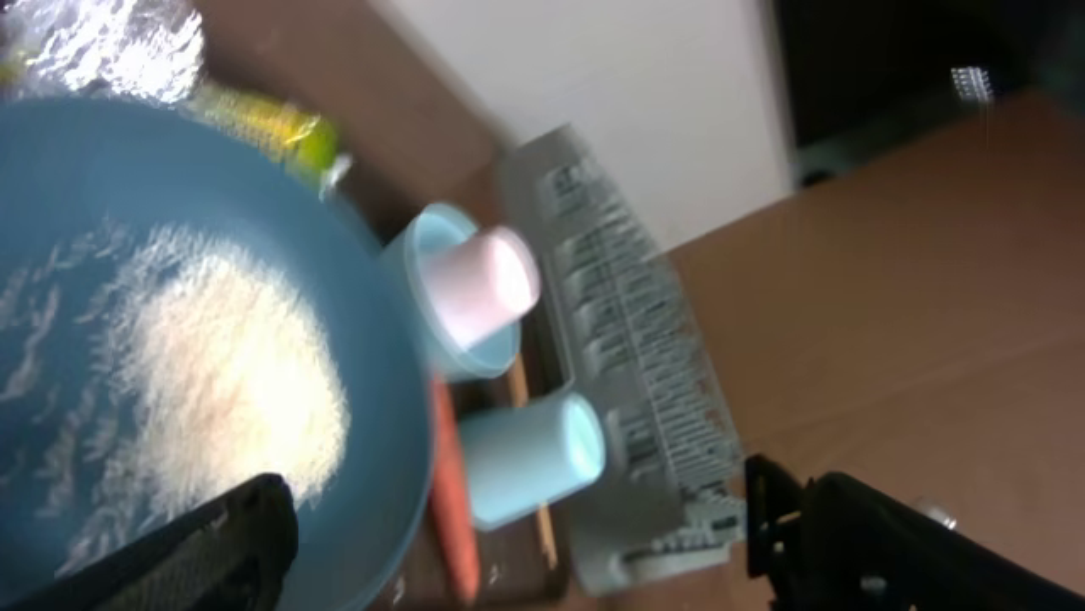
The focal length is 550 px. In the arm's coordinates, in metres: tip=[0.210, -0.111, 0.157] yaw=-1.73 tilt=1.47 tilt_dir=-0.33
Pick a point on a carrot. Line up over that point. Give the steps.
Carrot: pixel (450, 493)
Where the gripper would land: below the image
Gap right in the image ~ 0.137 m
Gap up in the image ~ 0.127 m
Image right, in the arm's axes = (cos(yaw), sin(yaw)) = (cos(-1.73), sin(-1.73)) = (-0.159, -0.987)
Image up, in the arm's axes = (-sin(yaw), cos(yaw)) = (0.987, -0.159)
Move = gap right * image right + gap up * image up = 0.137 * (-0.159, -0.987) + 0.127 * (0.987, -0.159) = (0.104, -0.155) m
New position = tip + move = (0.210, -0.111) + (0.104, -0.155) = (0.314, -0.266) m
Distance to move = sqrt(0.104**2 + (-0.155)**2) = 0.187 m
Lined up before the move (within 0.02 m)? 0.187 >= 0.02, so no
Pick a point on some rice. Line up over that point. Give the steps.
Rice: pixel (221, 374)
Where the gripper would land: below the image
Gap right in the image ~ 0.000 m
Gap up in the image ~ 0.110 m
Image right, in the arm's axes = (cos(yaw), sin(yaw)) = (cos(-1.73), sin(-1.73)) = (-0.159, -0.987)
Image up, in the arm's axes = (-sin(yaw), cos(yaw)) = (0.987, -0.159)
Move = gap right * image right + gap up * image up = 0.000 * (-0.159, -0.987) + 0.110 * (0.987, -0.159) = (0.109, -0.017) m
New position = tip + move = (0.210, -0.111) + (0.109, -0.017) = (0.319, -0.128) m
Distance to move = sqrt(0.109**2 + (-0.017)**2) = 0.110 m
Lined up before the move (within 0.02 m)? 0.110 >= 0.02, so no
